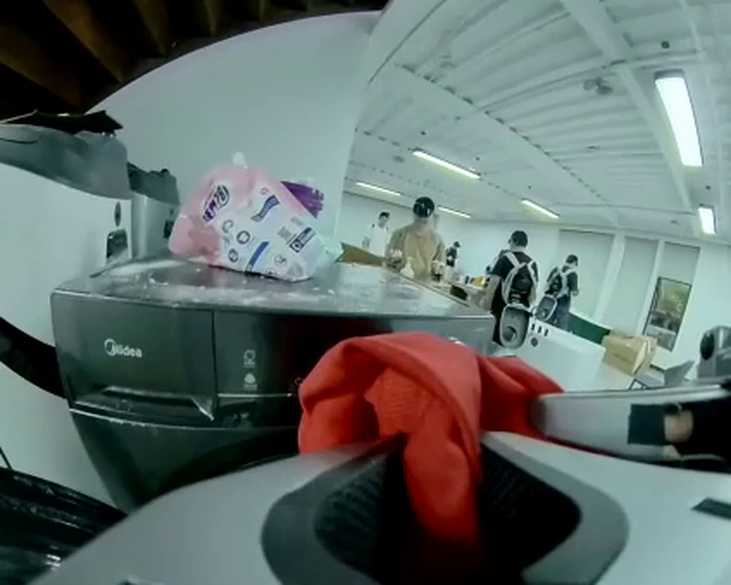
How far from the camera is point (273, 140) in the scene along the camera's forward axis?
1.435 metres

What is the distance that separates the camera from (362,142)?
12.457 ft

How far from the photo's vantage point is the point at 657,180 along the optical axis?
5.589 ft

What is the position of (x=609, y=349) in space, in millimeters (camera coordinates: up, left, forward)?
(-888, -3728, 2839)

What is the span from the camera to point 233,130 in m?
1.322

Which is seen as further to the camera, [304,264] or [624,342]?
[624,342]

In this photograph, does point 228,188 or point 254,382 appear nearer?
point 254,382

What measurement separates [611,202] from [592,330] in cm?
223.2

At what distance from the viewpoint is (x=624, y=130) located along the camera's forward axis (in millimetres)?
1410

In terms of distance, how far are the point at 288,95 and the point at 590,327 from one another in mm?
4986

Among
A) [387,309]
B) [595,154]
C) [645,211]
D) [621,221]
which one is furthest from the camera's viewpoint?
[621,221]

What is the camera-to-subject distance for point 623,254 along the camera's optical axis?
334.2cm

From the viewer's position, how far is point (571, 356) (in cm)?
198.1

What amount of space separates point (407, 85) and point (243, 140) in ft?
5.882

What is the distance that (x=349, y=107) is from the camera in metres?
1.615

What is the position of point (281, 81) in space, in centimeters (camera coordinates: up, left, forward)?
(122.2, 55.3, 133.1)

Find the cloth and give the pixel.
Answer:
(409, 421)

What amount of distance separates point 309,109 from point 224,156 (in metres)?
0.571
